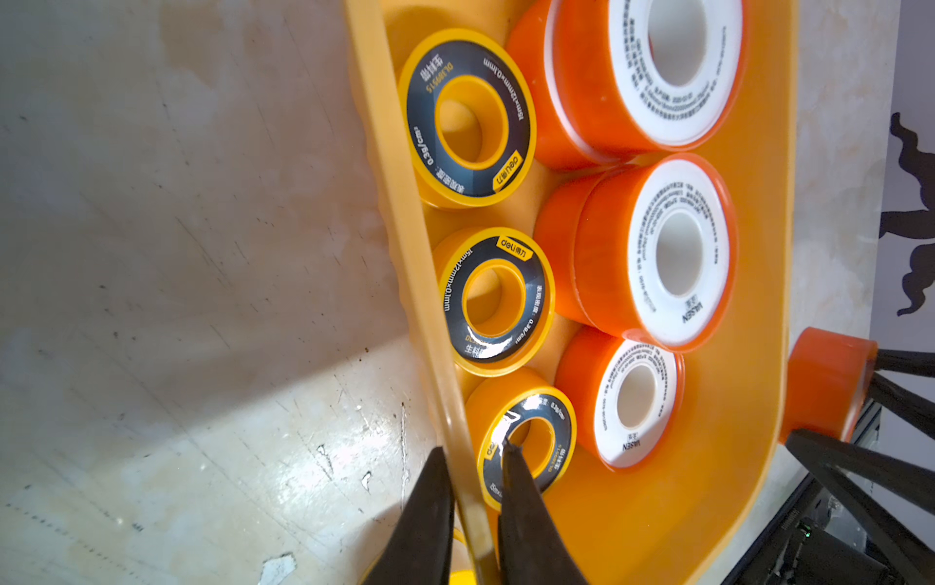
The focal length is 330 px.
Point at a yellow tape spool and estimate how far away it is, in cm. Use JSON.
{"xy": [491, 264], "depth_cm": 12.4}
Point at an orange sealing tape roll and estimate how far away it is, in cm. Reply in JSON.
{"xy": [621, 379], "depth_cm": 15.7}
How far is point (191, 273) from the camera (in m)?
0.096
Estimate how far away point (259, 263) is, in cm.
10.3
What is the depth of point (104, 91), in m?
0.083
